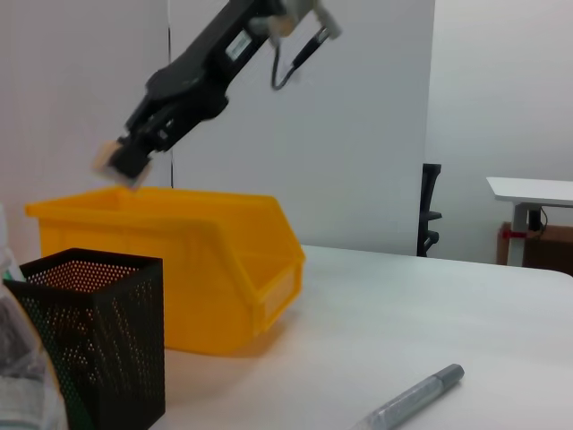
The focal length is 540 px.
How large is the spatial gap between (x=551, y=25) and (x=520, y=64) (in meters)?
0.190

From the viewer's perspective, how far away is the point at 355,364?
17.94 inches

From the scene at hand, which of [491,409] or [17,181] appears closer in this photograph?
[491,409]

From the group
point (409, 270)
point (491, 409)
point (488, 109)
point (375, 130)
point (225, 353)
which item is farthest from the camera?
point (488, 109)

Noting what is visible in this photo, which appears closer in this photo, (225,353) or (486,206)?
(225,353)

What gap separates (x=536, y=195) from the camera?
1895 millimetres

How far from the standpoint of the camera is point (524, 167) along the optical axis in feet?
8.091

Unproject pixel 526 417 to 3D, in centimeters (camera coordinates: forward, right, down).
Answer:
(38.3, 17.1, 13.9)

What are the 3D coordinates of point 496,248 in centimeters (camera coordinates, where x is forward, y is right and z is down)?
(257.1, 101.0, 14.6)

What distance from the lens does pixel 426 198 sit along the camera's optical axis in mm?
1631

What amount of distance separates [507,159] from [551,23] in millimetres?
589

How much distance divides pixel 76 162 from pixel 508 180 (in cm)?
201.5

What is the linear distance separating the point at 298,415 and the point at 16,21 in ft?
1.549

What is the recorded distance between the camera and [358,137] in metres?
0.826

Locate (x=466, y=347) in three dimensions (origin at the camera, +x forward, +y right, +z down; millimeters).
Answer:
(495, 167, 117)

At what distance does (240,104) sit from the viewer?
85.9 cm

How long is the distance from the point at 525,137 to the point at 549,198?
0.677m

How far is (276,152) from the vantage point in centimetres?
86.2

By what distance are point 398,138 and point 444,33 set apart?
185.3 centimetres

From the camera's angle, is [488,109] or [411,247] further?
[488,109]

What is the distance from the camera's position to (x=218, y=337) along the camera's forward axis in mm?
451

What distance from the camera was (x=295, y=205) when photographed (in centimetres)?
87.1

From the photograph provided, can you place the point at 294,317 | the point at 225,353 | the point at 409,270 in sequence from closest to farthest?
the point at 225,353
the point at 294,317
the point at 409,270
